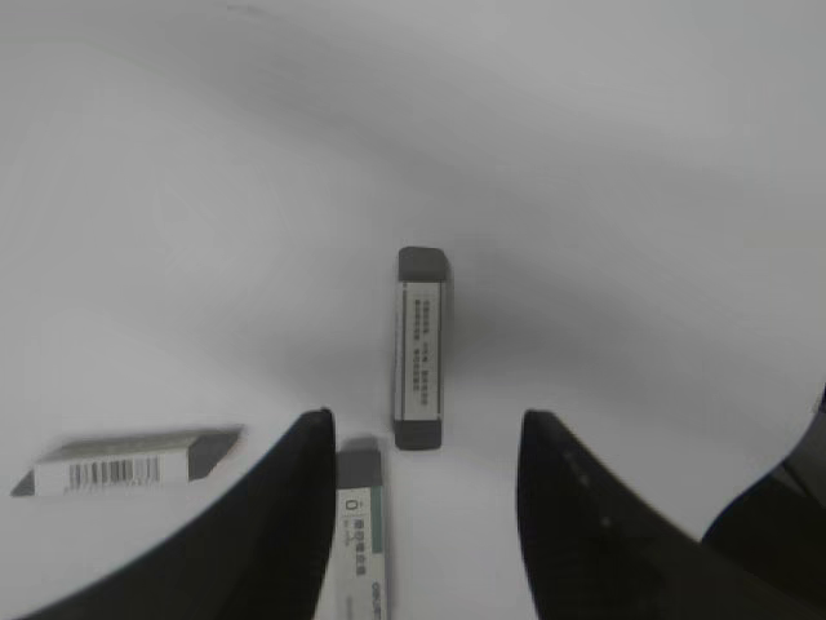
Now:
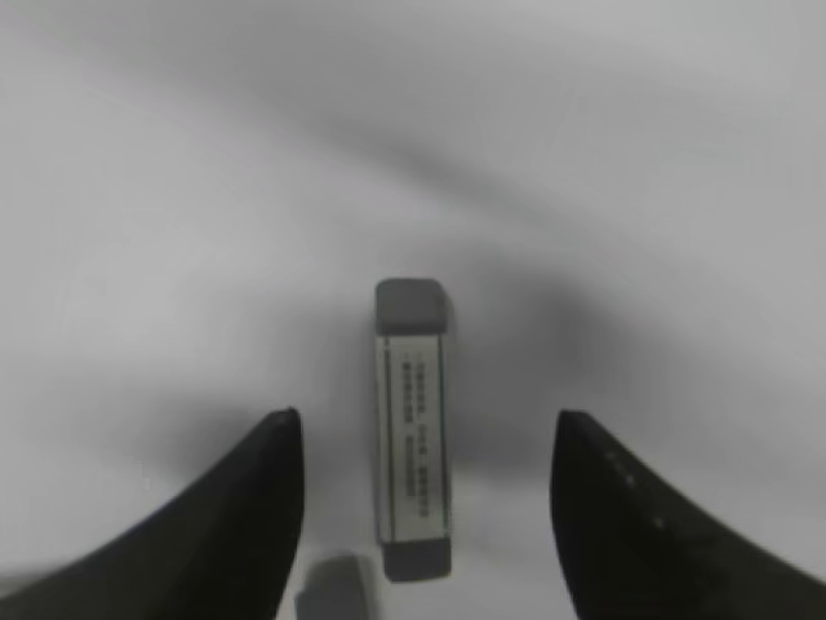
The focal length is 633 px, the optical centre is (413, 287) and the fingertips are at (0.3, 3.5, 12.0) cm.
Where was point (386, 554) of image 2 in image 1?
[397, 429]
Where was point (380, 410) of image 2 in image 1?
[397, 331]
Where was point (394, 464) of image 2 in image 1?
[405, 367]
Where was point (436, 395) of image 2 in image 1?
[437, 322]
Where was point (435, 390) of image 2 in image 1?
[436, 319]
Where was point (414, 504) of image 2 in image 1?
[418, 396]
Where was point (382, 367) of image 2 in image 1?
[401, 302]
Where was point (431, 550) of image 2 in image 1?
[428, 429]
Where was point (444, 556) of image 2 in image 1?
[437, 433]
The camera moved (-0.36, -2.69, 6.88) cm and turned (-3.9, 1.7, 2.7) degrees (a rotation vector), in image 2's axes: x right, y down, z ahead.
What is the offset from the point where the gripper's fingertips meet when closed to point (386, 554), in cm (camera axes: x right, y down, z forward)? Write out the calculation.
Same point in image 1: (397, 429)
Lens distortion: small
Corrected for the turn = (397, 429) rotated by (3.9, -1.7, -2.7) degrees = (384, 386)
Shift in y = 386 − 554 = -168 px
Pixels from centre = 386 − 287 = 99 px
Depth = (focal length × move down − pixels from centre × move ahead) ÷ shift = (633 × (-2.69) − 99 × 6.88) ÷ (-168) = (-1702.77 − 681.12) ÷ (-168) = -2383.89 ÷ (-168) = 14.2 cm
Right of the camera = (x − centre x) × depth ÷ focal length = (386 − 413) × 14.2 ÷ 633 = -0.6 cm
Down from the camera = (y − centre y) × depth ÷ focal length = (554 − 287) × 14.2 ÷ 633 = 6.0 cm
Offset = (right, down, depth) − fingertips = (-0.6, 6.0, 14.2) − (0.3, 3.5, 12.0) = (-0.9, 2.5, 2.2) cm
If I closed now, would that point be between the fingertips? no
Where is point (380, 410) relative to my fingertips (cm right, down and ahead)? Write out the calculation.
Same point in image 1: (397, 331)
Lens distortion: small
Corrected for the turn = (397, 331) rotated by (3.9, -1.7, -2.7) degrees = (379, 289)
Shift in y = 289 − 410 = -121 px
Pixels from centre = 289 − 287 = 2 px
Depth = (focal length × move down − pixels from centre × move ahead) ÷ shift = (633 × (-2.69) − 2 × 6.88) ÷ (-121) = (-1702.77 − 13.76) ÷ (-121) = -1716.53 ÷ (-121) = 14.2 cm
Right of the camera = (x − centre x) × depth ÷ focal length = (380 − 413) × 14.2 ÷ 633 = -0.7 cm
Down from the camera = (y − centre y) × depth ÷ focal length = (410 − 287) × 14.2 ÷ 633 = 2.8 cm
Offset = (right, down, depth) − fingertips = (-0.7, 2.8, 14.2) − (0.3, 3.5, 12.0) = (-1.0, -0.7, 2.2) cm
If I closed now, would that point be between the fingertips? no
